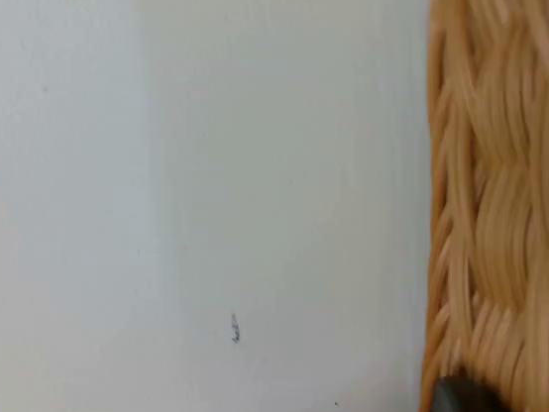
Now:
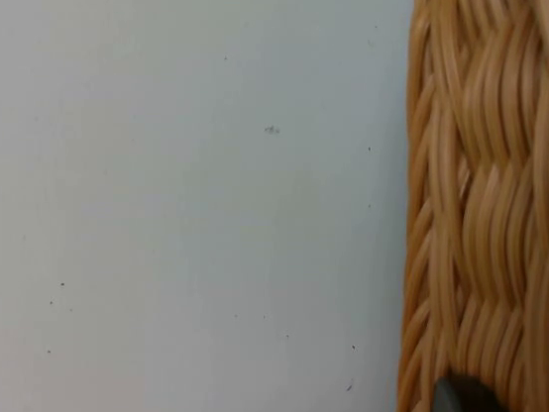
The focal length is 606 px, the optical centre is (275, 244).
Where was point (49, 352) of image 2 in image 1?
out of view
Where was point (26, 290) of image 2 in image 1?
out of view
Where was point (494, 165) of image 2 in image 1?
moved
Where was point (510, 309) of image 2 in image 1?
moved
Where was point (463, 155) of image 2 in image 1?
moved
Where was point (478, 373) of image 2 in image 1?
moved
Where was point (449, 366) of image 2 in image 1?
moved
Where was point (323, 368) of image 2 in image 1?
out of view
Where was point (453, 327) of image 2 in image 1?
moved
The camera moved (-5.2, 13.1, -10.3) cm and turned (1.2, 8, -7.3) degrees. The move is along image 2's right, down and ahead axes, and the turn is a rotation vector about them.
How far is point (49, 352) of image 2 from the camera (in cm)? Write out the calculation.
Same point in image 1: out of view, so can't triangulate
Depth by eye ~ 19.9 cm
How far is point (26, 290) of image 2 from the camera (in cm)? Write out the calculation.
Same point in image 1: out of view, so can't triangulate
Depth by eye ~ 19.4 cm
